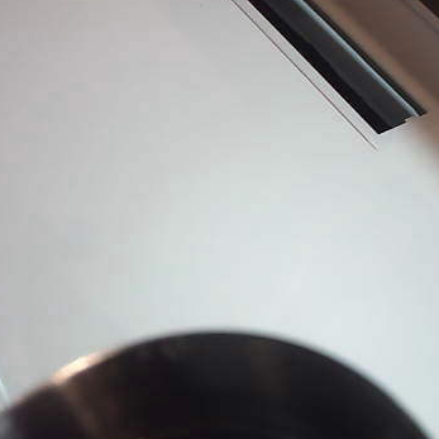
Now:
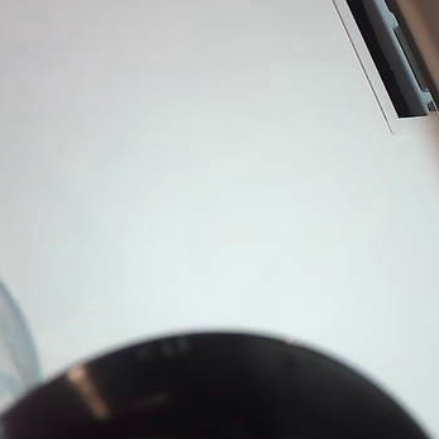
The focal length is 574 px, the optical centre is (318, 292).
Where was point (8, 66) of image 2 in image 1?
[26, 211]
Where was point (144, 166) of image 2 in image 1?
[158, 253]
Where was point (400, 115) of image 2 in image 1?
[378, 131]
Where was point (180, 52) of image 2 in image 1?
[164, 149]
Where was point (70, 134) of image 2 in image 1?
[89, 248]
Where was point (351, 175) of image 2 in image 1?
[346, 199]
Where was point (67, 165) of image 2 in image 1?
[93, 273]
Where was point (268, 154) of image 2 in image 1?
[264, 207]
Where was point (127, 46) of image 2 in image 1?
[118, 160]
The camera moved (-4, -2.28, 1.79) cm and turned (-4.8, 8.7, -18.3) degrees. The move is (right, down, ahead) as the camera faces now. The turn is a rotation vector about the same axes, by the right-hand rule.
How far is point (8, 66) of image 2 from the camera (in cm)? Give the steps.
In image 1: (26, 211)
Lens distortion: small
With the camera's turn undone = (26, 211) rotated by (4.8, -8.7, 18.3) degrees = (-46, 38)
Parallax in x = -46 - 8 = -54 px
Pixels from centre = -46 - 318 = -364 px
Depth = (focal length * move right - pixels from centre * move ahead) / parallax = (574 * (-4) - (-364) * 1.79) / (-54) = (-2296 - (-651.56)) / (-54) = -1644.44 / (-54) = 30.5 cm
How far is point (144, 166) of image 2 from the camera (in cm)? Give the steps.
In image 1: (158, 253)
Lens distortion: small
With the camera's turn undone = (158, 253) rotated by (4.8, -8.7, 18.3) degrees = (88, 135)
Parallax in x = 88 - 144 = -56 px
Pixels from centre = 88 - 318 = -230 px
Depth = (focal length * move right - pixels from centre * move ahead) / parallax = (574 * (-4) - (-230) * 1.79) / (-56) = (-2296 - (-411.7)) / (-56) = -1884.3 / (-56) = 33.6 cm
